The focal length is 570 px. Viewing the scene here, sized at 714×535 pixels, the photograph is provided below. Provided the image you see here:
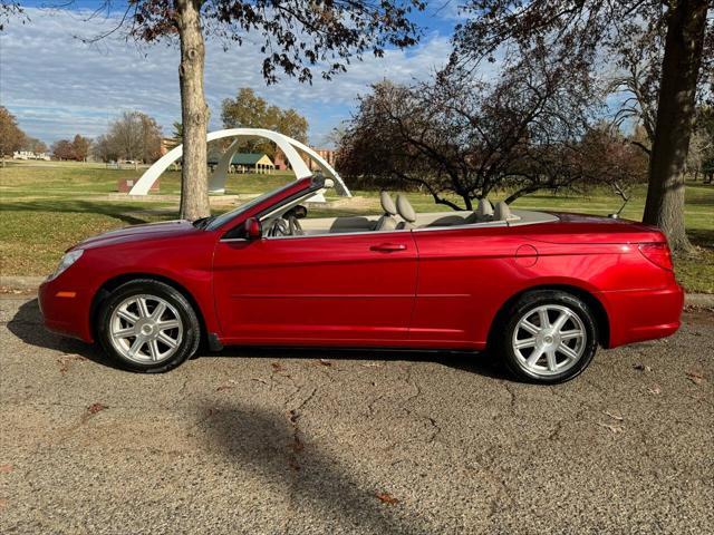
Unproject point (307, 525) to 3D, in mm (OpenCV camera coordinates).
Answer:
(-208, 1084, 2395)

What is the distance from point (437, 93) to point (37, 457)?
9.49 metres

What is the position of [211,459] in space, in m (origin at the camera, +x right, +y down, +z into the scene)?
(-0.75, 0.99, 2.92)

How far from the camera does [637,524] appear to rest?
2439 millimetres

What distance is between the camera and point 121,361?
4.09 meters

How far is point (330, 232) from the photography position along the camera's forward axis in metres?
4.38

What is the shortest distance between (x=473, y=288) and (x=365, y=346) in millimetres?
877

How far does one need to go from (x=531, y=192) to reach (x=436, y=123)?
2.29 m

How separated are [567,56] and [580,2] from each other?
0.93m

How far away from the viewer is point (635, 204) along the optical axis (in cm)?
3334

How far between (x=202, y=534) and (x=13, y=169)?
71290mm

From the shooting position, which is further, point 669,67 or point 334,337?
point 669,67

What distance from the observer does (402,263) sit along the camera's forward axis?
3936 mm

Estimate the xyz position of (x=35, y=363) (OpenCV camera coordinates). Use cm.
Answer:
(-240, 72, 426)

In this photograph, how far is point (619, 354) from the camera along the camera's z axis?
4699mm

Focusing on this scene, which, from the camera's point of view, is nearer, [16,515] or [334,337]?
[16,515]

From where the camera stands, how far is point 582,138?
413 inches

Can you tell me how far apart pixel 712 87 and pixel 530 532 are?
11.3 m

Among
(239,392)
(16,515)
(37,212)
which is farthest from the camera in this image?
(37,212)

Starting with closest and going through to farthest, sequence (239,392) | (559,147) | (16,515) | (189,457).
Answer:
1. (16,515)
2. (189,457)
3. (239,392)
4. (559,147)

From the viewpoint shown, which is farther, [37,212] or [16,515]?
[37,212]

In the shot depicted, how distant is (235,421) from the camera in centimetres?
336

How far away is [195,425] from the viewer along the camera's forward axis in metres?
3.31
